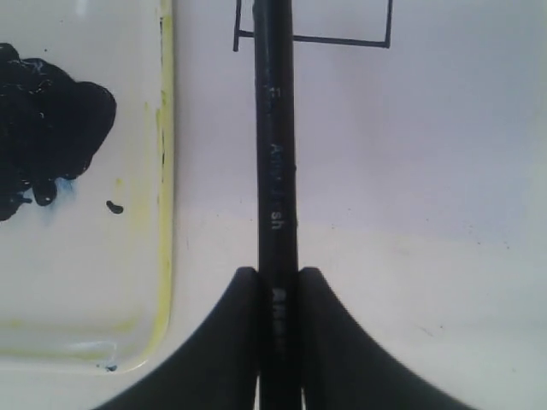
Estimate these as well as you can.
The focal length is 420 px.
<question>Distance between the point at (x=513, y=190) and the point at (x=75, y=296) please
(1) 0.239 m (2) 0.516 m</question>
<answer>1</answer>
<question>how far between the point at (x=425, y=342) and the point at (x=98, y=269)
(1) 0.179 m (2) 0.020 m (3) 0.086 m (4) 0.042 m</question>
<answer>1</answer>
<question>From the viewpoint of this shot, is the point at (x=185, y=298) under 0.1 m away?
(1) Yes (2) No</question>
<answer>2</answer>
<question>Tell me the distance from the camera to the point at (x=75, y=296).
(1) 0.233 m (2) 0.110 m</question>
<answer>1</answer>
